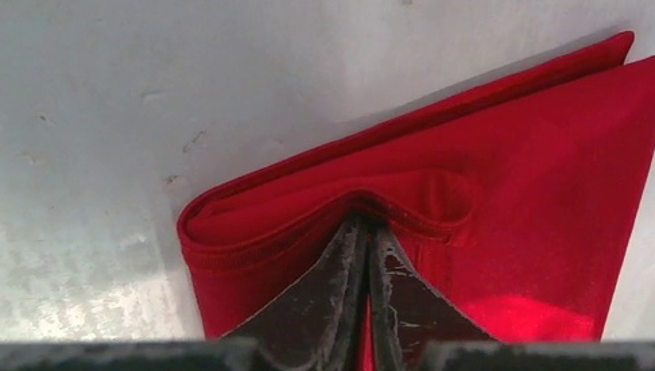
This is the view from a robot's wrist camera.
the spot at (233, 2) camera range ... 11 cm
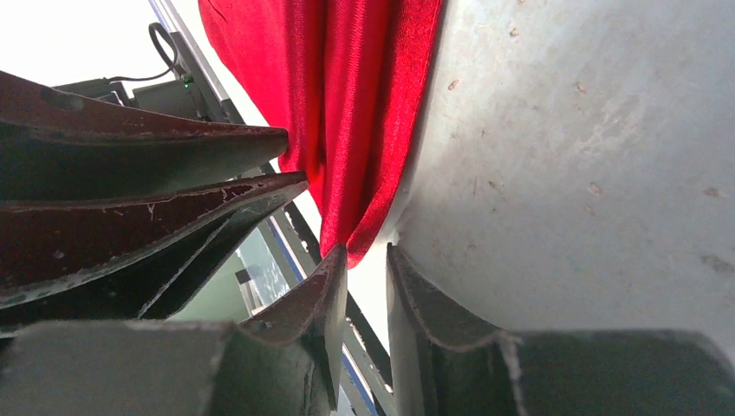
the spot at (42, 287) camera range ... 8 cm
